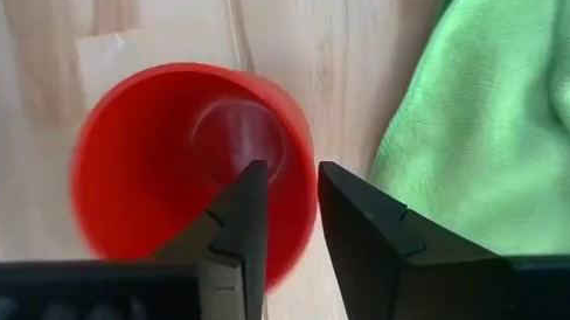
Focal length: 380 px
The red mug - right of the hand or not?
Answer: no
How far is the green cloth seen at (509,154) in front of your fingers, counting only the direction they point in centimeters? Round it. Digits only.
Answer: 7
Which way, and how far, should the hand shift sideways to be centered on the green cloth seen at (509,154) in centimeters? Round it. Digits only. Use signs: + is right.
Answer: 11
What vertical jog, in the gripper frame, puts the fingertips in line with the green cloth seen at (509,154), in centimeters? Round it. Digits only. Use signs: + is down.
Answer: 3
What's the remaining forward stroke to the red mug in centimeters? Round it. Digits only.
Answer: 9
